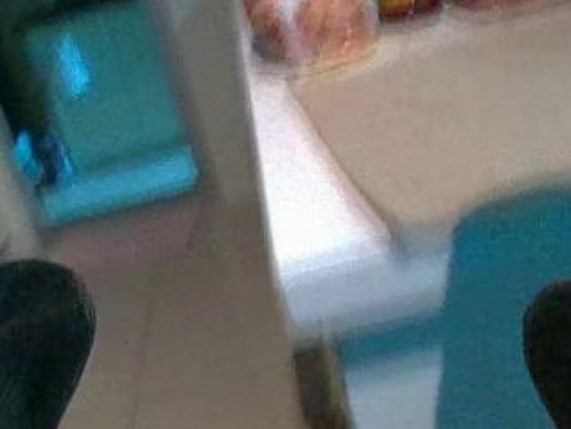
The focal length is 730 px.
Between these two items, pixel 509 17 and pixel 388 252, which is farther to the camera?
pixel 509 17

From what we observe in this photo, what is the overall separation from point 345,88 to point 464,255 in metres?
0.240

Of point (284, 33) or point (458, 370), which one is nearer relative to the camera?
point (458, 370)

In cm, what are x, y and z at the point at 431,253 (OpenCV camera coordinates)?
(6.0, 1.7, 30.2)

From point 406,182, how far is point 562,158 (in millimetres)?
70

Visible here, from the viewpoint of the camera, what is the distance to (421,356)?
334 mm

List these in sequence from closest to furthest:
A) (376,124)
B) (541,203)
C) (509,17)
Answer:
(541,203) → (376,124) → (509,17)

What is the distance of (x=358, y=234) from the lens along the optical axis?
1.037ft

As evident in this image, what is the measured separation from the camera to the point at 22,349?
0.078 m

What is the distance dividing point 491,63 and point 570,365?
1.392ft

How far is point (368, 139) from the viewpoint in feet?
1.390

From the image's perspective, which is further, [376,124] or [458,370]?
[376,124]

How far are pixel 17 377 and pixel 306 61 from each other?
54.1 cm

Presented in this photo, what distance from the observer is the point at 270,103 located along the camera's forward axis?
1.759ft

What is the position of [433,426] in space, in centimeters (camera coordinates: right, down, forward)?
(7.1, 10.3, 35.2)

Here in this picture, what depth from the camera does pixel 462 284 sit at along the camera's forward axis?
12.30 inches

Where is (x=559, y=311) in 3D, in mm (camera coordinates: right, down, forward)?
(36, 13, 97)

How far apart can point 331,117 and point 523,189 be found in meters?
0.183

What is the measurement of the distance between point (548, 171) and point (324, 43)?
1.011 feet

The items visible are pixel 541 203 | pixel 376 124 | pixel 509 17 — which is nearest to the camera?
pixel 541 203

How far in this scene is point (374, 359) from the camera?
13.17 inches

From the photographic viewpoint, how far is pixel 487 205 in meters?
0.310

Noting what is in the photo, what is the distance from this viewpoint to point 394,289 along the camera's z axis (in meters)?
0.306
